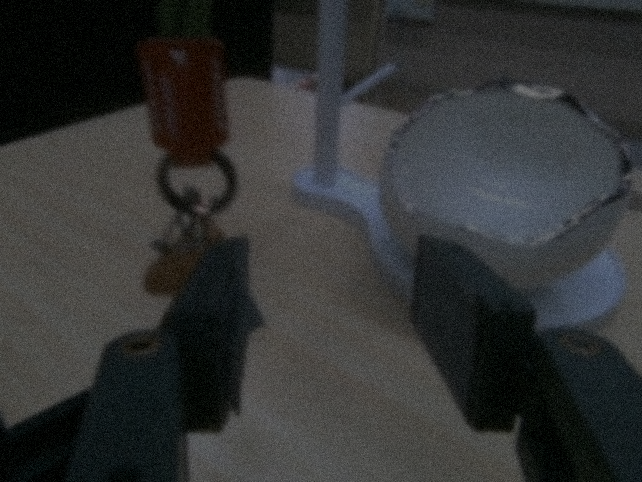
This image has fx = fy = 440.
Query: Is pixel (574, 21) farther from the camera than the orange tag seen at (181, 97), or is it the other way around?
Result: pixel (574, 21)
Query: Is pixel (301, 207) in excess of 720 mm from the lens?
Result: no
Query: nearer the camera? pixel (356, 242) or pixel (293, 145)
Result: pixel (356, 242)
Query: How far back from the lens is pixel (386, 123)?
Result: 547 mm
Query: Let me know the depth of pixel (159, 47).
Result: 121 mm
